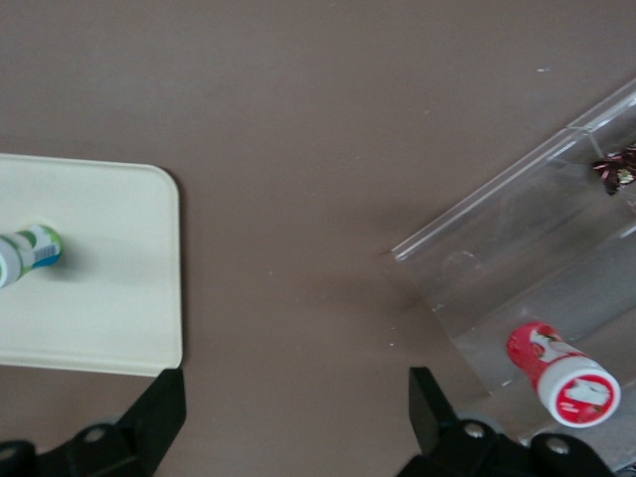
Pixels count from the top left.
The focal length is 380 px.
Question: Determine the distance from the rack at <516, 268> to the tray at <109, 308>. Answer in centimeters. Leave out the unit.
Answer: 49.7

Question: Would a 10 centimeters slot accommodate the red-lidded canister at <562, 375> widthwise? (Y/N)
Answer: Y

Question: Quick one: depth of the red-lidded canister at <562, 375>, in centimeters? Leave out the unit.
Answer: 29.6

